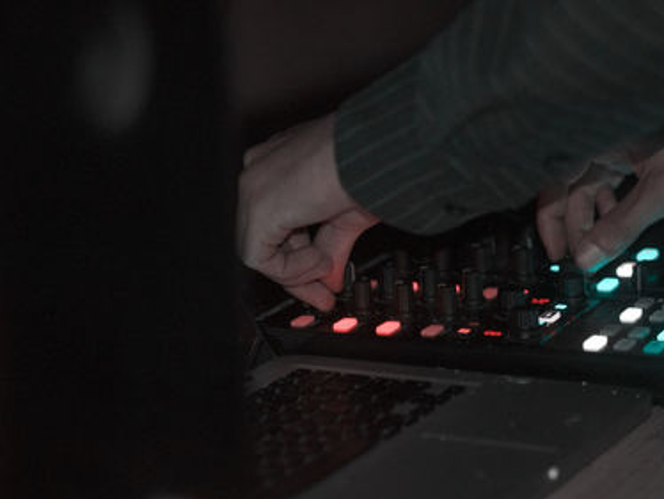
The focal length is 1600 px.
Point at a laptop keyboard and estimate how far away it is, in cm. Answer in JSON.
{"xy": [329, 423], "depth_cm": 99.1}
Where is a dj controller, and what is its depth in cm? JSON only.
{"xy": [561, 316], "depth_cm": 113.5}
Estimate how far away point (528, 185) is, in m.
1.00
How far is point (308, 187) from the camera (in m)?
1.08
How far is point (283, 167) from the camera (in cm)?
109.6
